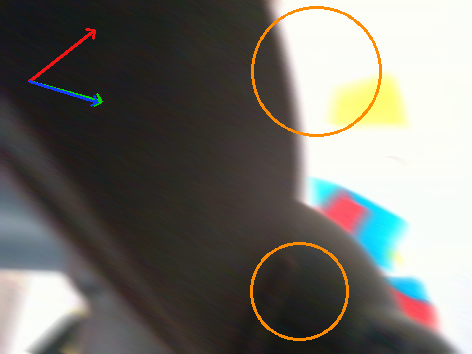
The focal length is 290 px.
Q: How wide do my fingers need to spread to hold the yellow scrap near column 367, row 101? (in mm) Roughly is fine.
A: Approx. 56 mm
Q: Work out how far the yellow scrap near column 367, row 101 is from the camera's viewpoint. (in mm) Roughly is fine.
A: Approx. 256 mm
